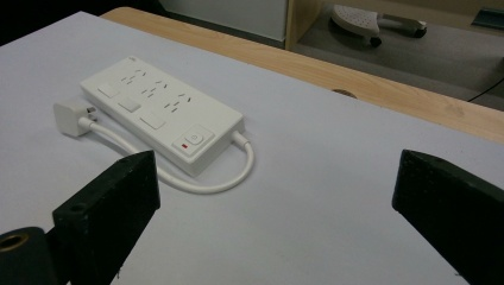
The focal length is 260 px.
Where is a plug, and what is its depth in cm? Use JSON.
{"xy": [70, 109], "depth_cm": 28.5}
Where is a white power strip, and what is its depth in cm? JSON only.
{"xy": [181, 121], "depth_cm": 28.6}
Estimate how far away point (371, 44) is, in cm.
161.8
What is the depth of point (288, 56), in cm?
45.4
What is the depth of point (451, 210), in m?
0.072
